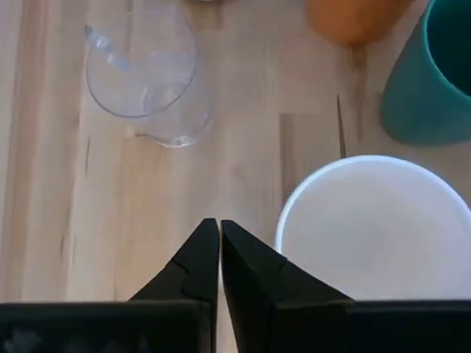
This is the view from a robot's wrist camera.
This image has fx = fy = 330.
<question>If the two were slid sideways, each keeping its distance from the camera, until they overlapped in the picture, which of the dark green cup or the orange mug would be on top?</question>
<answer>The dark green cup.</answer>
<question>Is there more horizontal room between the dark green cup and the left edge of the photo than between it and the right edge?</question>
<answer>Yes.</answer>
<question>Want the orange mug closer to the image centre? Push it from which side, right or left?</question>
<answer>Right.</answer>
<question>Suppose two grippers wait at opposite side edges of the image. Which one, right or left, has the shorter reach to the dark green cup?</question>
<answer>Right.</answer>
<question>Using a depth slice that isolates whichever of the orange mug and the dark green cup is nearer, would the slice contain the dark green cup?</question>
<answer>Yes.</answer>
